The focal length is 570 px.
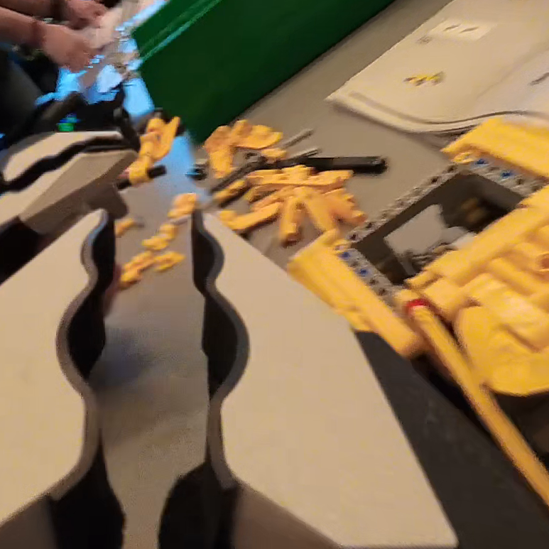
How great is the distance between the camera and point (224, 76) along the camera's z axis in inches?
21.43

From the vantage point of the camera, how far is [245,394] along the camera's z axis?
0.273ft

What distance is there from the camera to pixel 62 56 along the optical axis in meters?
1.167

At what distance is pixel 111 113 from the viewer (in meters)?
0.834

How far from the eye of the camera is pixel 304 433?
0.079m

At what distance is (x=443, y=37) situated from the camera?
0.450 metres

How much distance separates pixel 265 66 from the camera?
553 millimetres

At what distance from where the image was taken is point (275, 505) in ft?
0.225

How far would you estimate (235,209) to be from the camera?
17.30 inches
